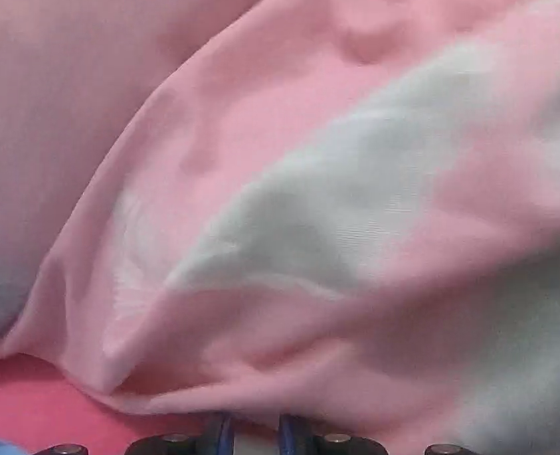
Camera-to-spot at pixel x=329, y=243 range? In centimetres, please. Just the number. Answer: 12.7
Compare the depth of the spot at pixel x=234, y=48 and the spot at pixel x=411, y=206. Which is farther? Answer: spot at pixel x=234, y=48
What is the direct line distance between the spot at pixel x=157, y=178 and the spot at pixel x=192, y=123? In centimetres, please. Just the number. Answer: 2.3
